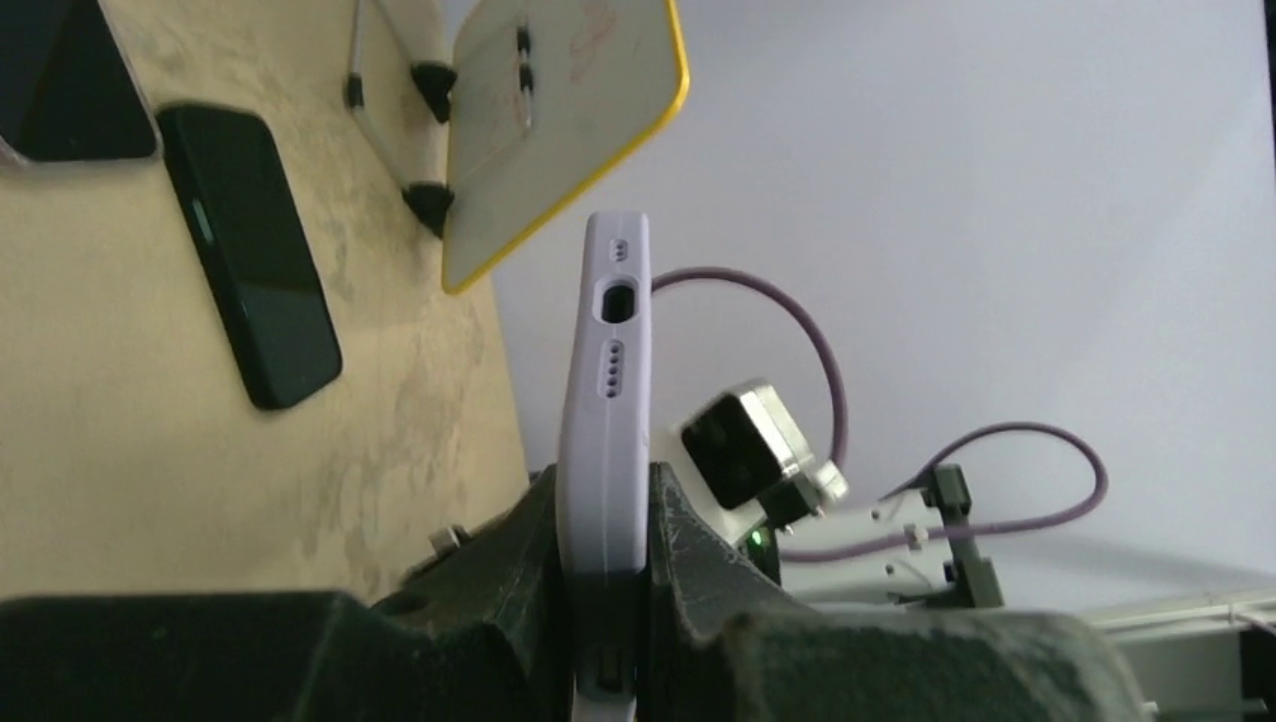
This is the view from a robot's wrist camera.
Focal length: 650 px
Query: What is the true length of the phone at pixel column 223, row 161, not its size in pixels?
Result: About 149mm.
Query: How far back from the lens is the phone at pixel column 223, row 161?
Result: About 309mm.
